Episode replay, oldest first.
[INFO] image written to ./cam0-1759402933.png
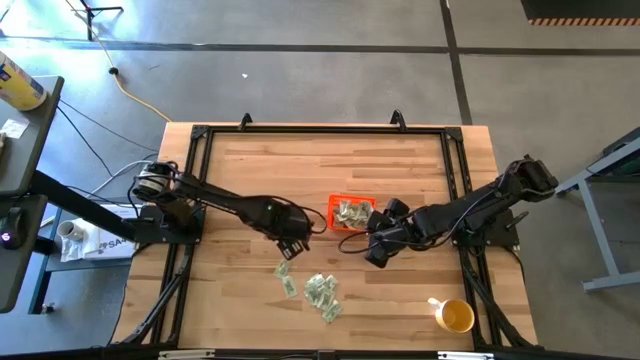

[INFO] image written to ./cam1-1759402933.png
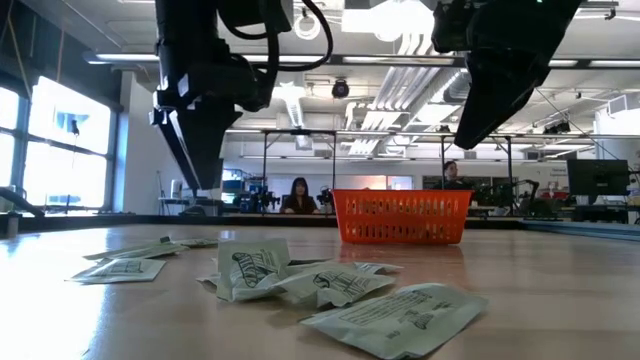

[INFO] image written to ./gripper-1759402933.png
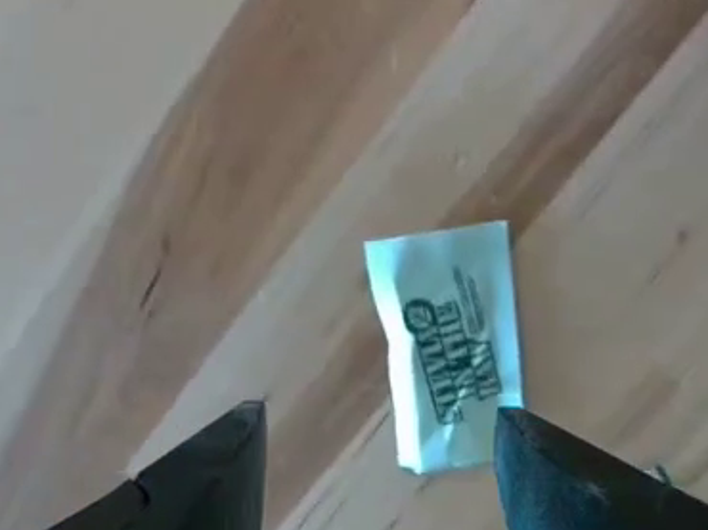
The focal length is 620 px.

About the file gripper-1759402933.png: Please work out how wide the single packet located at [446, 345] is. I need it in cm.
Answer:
3.4cm
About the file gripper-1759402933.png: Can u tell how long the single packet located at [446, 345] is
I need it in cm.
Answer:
6.3cm
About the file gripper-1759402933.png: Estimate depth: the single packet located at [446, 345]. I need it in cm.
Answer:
15.8cm
